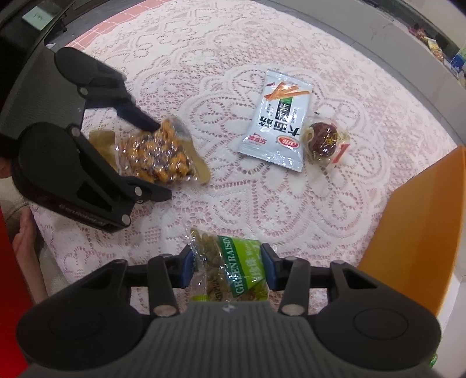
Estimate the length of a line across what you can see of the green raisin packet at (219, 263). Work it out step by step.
True span ≈ 3.9 cm
Edges: (196, 265), (261, 262)
Span in the image = √((261 - 196)² + (265 - 262)²) = 65 px
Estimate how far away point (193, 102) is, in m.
0.24
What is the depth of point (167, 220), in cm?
19.1
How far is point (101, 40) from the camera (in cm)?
30.3
